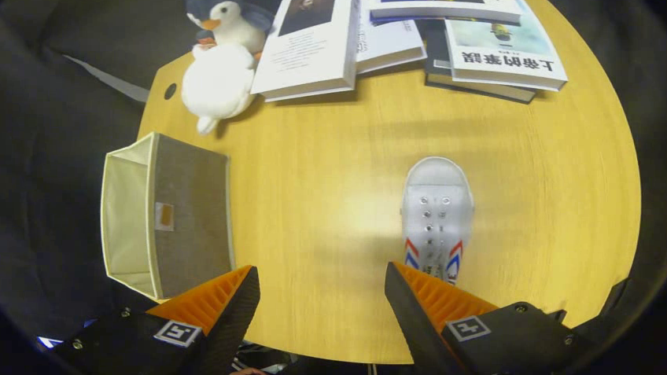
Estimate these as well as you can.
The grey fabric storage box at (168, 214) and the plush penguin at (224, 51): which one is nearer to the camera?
the grey fabric storage box
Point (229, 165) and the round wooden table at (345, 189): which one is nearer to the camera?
the round wooden table at (345, 189)
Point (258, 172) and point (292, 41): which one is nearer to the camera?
point (292, 41)
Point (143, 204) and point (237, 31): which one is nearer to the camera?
point (237, 31)
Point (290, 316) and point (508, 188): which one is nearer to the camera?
point (508, 188)
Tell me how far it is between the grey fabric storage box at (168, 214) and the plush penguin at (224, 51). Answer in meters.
0.306 m
